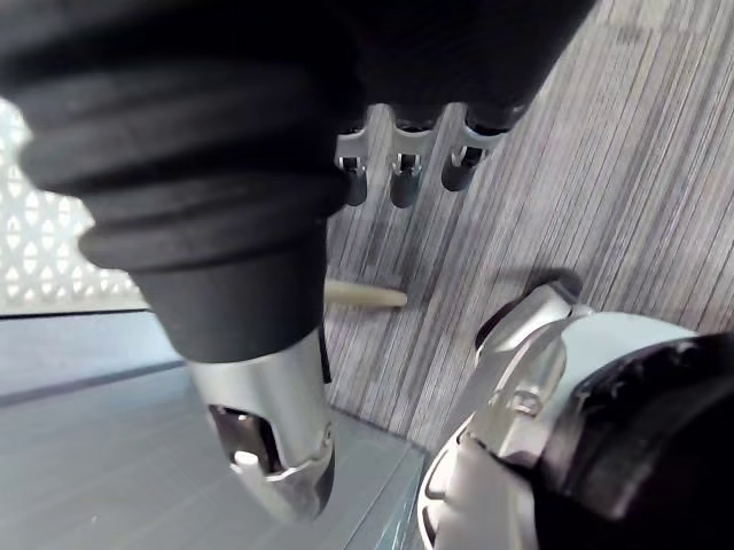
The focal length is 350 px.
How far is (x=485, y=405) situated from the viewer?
17.7 centimetres

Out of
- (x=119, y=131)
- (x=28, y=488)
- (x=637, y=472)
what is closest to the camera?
(x=119, y=131)

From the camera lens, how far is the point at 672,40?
47.5cm

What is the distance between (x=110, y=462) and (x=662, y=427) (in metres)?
0.53

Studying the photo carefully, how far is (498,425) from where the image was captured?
0.16 metres

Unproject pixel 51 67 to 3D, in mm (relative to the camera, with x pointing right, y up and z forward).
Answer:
(-37, 27, 41)

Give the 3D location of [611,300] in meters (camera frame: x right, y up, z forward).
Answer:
(0.365, -0.019, 0.501)

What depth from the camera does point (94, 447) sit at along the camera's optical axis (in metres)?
0.43

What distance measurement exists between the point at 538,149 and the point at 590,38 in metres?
0.17

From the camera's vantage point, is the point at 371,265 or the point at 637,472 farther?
the point at 371,265

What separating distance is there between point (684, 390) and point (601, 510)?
4.9 centimetres

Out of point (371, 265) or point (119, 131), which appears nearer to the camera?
point (119, 131)

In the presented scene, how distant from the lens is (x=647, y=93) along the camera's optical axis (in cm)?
48.7

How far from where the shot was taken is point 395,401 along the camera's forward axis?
61.9 cm

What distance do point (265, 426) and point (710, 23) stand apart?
749 millimetres

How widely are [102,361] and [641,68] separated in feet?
3.05

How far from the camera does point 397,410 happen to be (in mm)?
617

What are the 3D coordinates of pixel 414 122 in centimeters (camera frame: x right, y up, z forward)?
(2.0, 6.0, 12.6)

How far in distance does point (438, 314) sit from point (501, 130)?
482mm

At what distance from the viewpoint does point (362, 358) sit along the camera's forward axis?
0.64 m

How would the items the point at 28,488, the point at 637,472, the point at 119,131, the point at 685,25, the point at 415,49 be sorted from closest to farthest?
1. the point at 119,131
2. the point at 415,49
3. the point at 637,472
4. the point at 28,488
5. the point at 685,25

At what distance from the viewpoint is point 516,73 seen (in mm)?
75

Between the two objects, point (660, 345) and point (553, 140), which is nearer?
point (660, 345)
